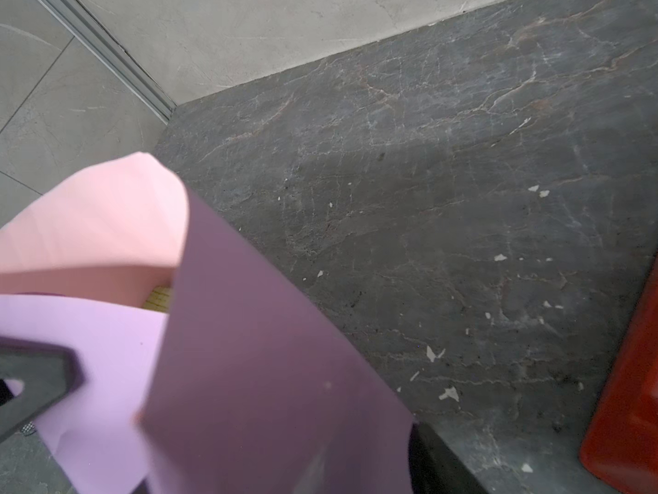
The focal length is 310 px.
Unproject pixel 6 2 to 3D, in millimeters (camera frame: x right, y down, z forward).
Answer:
(-515, -366, 480)

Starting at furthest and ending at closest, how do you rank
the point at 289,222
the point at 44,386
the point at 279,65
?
the point at 279,65, the point at 289,222, the point at 44,386

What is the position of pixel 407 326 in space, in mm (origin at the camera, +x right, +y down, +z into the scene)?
(55, 53, 221)

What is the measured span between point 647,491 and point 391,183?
225 millimetres

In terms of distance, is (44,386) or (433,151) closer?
(44,386)

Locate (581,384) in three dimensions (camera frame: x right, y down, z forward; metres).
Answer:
(0.132, 0.068, 0.167)

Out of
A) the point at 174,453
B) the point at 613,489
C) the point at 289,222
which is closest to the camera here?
the point at 174,453

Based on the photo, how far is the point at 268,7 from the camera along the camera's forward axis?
0.44 metres

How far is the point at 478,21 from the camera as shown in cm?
32.6

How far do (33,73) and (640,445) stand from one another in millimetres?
809

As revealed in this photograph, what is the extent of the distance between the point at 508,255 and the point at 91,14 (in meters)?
0.76

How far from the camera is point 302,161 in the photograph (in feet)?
1.19

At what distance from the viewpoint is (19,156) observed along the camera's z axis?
0.50 m

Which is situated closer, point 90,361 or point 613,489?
point 90,361

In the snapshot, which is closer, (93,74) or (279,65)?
(279,65)

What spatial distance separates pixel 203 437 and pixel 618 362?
185 mm

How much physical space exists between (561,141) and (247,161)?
0.33 meters

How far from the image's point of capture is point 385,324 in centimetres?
22.8

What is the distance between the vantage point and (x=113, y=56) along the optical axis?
59.1cm

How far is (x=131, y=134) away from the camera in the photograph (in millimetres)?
646

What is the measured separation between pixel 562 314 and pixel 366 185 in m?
0.18

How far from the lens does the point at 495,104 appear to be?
10.71 inches

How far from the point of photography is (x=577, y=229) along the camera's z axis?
0.661ft
